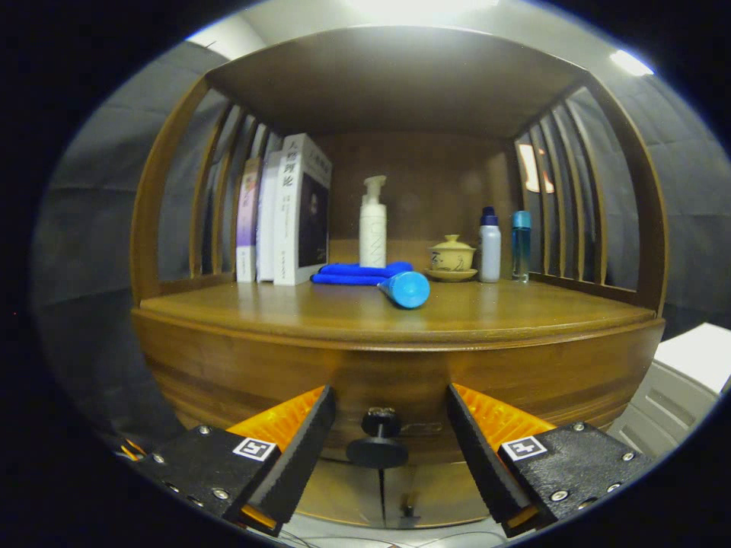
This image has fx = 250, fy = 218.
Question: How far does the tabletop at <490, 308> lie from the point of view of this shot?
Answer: ~19.5 cm

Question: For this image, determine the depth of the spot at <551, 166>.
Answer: ~29.1 cm

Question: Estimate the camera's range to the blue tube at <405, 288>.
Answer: ~20.9 cm

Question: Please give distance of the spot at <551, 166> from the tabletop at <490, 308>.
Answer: ~32.9 cm

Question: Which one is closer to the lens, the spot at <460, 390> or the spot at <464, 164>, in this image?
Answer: the spot at <460, 390>

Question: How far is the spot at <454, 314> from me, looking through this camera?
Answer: ~18.5 cm

